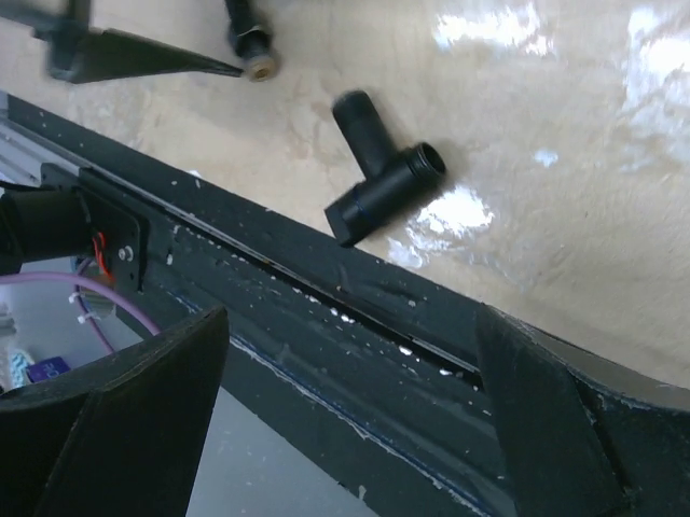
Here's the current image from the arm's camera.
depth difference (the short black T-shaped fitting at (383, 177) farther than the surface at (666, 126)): 47 millimetres
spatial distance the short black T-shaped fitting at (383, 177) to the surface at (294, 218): 84 millimetres
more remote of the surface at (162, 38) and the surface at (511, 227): The surface at (162, 38)
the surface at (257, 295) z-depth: 292 millimetres
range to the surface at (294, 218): 263 millimetres
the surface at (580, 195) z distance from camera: 169 millimetres
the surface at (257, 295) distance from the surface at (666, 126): 238 millimetres
